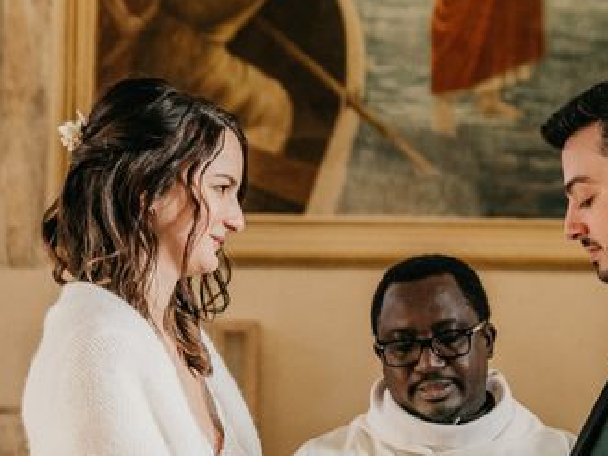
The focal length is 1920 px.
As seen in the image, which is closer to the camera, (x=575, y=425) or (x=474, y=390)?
(x=474, y=390)

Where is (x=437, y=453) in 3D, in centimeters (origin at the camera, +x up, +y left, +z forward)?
(-55, -32, 466)

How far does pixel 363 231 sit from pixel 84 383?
189 inches

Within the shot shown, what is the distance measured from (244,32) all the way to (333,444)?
3.45 meters

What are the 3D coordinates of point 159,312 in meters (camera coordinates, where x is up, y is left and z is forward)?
(-0.14, 0.24, 3.20)

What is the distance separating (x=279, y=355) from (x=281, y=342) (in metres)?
0.05

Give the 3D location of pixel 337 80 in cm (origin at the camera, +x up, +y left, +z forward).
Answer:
(61, -14, 795)

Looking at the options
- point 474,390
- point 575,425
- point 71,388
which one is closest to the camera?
point 71,388

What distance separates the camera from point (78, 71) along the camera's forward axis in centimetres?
791

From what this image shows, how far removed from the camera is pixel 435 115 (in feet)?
25.9

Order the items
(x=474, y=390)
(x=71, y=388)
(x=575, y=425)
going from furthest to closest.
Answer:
(x=575, y=425)
(x=474, y=390)
(x=71, y=388)

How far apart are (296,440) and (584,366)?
1.19m

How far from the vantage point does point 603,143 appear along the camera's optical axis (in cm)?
320

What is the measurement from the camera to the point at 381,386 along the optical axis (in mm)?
4780

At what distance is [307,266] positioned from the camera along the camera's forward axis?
7.74 m

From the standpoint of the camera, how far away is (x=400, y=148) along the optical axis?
7882 millimetres

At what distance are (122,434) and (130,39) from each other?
5107 mm

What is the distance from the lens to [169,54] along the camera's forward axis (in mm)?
7956

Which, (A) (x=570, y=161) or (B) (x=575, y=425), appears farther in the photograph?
(B) (x=575, y=425)

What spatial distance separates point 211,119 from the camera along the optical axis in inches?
127

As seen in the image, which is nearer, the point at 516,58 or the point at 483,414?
the point at 483,414

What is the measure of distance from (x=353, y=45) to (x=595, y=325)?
1.54 meters

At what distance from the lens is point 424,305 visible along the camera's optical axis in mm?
4564
